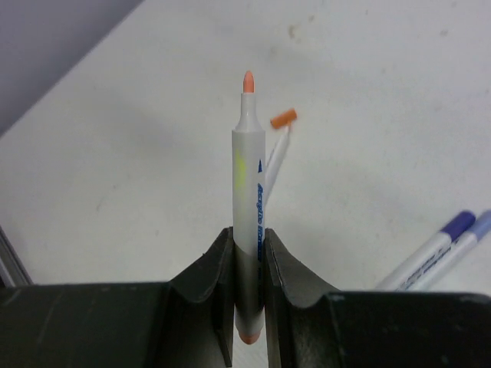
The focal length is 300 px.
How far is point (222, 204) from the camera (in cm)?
33.4
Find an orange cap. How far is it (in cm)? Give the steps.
Pixel: (284, 119)
Edges: (271, 125), (295, 113)
Size in pixels = √((295 - 271)² + (125 - 113)²) = 27 px
Actual size ≈ 3.1 cm
Distance = focal length × actual size / size in pixels = 300 × 3.1 / 27 = 34.4 cm
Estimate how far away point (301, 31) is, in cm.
40.6
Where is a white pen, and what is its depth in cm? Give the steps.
Pixel: (248, 134)
Edges: (233, 207), (263, 207)
Size in pixels = 263 - 233 = 30 px
Actual size ≈ 1.2 cm
Distance = focal length × actual size / size in pixels = 300 × 1.2 / 30 = 12.0 cm
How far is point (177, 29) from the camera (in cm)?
47.6
